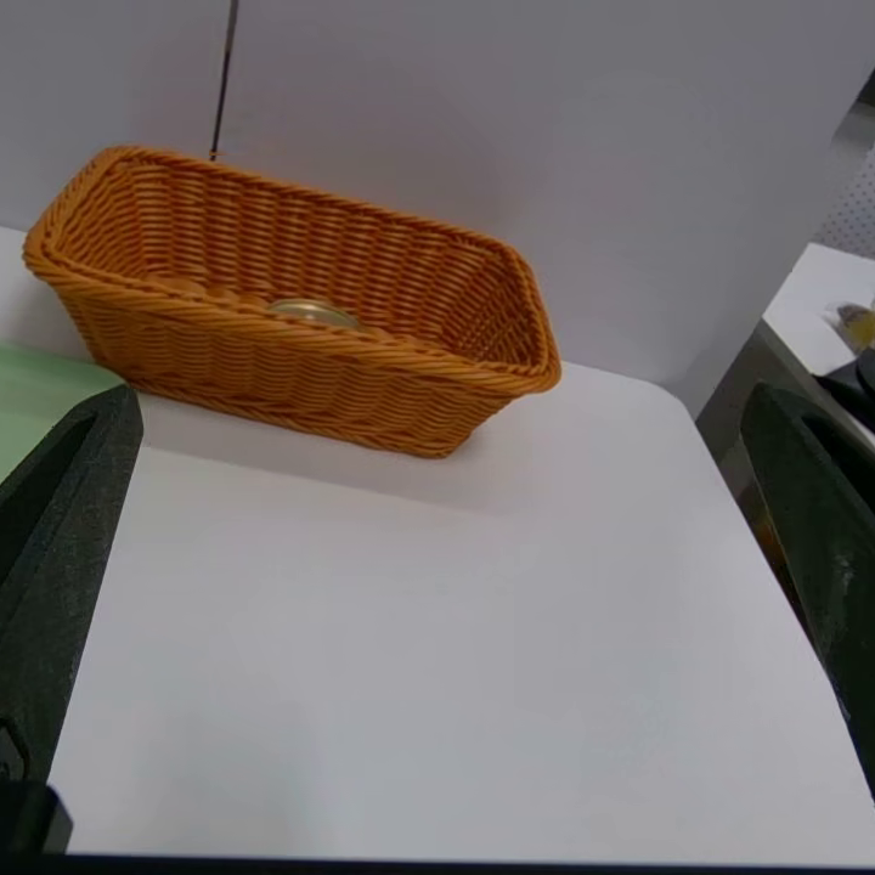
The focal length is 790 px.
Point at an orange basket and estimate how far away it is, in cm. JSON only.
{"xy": [173, 241], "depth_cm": 54.9}
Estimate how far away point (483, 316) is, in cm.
54.6
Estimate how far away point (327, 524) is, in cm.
42.1
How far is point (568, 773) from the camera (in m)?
0.340
